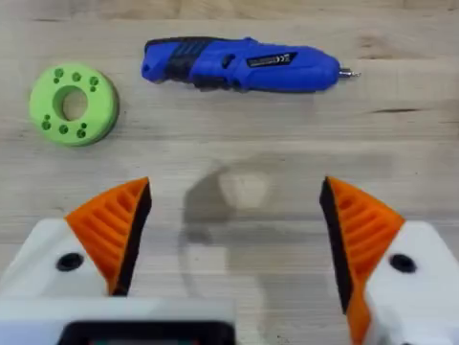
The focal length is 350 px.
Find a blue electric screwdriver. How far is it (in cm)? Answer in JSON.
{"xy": [214, 62], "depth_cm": 35.4}
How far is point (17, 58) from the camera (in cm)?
39.5
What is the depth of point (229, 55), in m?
0.353
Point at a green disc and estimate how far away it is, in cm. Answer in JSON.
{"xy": [67, 78], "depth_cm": 37.3}
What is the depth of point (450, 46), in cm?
39.3
